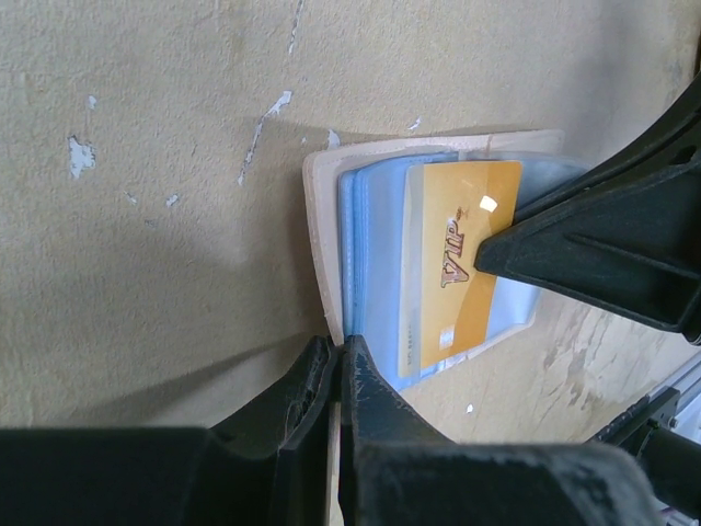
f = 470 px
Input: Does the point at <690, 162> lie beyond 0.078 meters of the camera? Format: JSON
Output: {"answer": true}
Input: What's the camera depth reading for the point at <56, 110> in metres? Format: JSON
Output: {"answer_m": 0.103}
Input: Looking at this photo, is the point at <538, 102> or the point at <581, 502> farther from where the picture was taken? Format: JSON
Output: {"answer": "point at <538, 102>"}
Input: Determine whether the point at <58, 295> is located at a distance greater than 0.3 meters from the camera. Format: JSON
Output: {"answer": false}
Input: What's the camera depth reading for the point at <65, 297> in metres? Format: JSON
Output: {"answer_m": 0.113}
